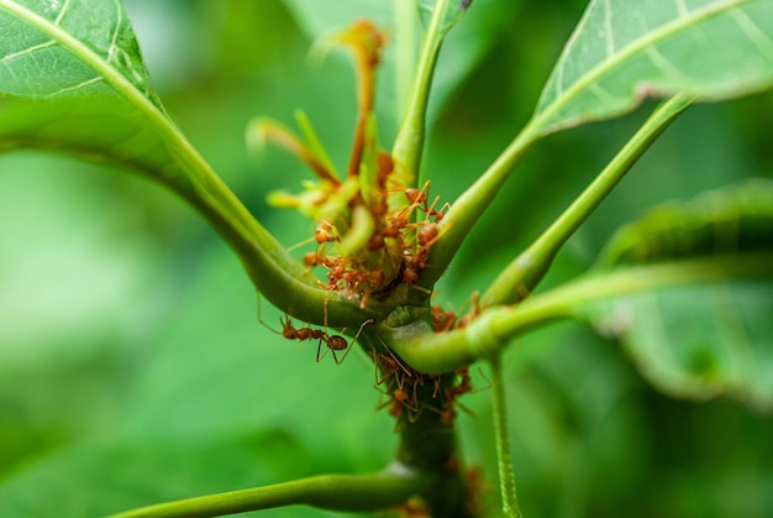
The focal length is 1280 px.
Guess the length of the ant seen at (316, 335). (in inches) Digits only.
0.4
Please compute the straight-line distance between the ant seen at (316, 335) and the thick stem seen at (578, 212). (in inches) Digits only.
1.3
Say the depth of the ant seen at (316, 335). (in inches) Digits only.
5.8
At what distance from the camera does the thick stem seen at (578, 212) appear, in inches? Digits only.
5.4
